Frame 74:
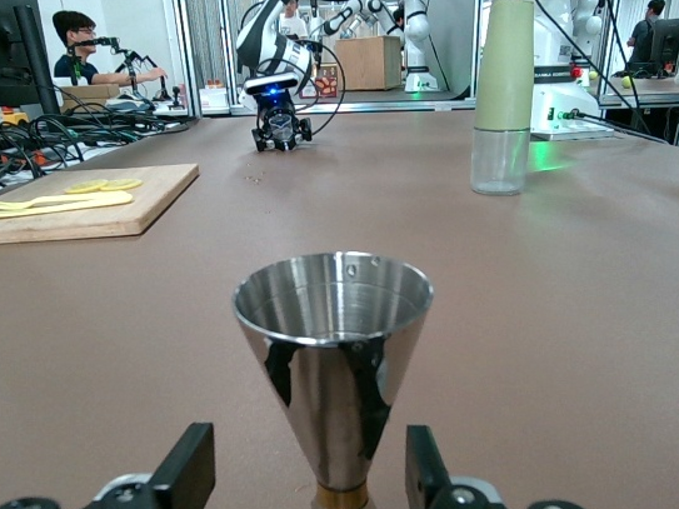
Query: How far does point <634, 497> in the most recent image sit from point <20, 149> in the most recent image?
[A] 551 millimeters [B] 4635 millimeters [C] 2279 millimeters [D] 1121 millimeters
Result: [D] 1121 millimeters
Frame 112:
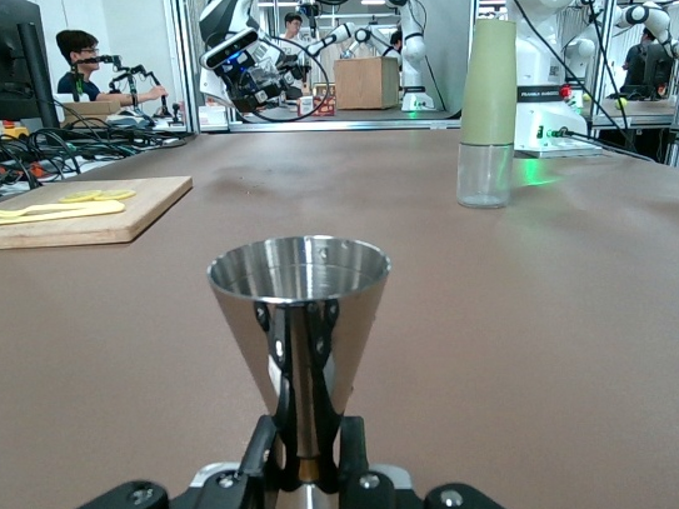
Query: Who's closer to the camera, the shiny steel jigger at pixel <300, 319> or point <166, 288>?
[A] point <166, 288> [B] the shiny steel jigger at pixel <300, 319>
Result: [B] the shiny steel jigger at pixel <300, 319>
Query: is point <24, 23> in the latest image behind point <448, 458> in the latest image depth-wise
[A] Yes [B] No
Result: [A] Yes
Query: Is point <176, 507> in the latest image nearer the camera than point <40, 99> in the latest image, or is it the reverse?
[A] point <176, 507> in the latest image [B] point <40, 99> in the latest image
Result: [A] point <176, 507> in the latest image
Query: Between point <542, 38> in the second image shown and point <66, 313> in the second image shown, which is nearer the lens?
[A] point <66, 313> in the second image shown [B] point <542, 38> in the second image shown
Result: [A] point <66, 313> in the second image shown
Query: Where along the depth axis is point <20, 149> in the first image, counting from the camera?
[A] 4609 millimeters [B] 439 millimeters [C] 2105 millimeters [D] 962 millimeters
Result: [D] 962 millimeters
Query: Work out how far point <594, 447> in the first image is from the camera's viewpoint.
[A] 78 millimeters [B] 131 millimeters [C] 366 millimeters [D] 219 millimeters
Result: [D] 219 millimeters
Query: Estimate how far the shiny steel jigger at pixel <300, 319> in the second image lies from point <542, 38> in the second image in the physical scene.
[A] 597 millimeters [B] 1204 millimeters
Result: [B] 1204 millimeters
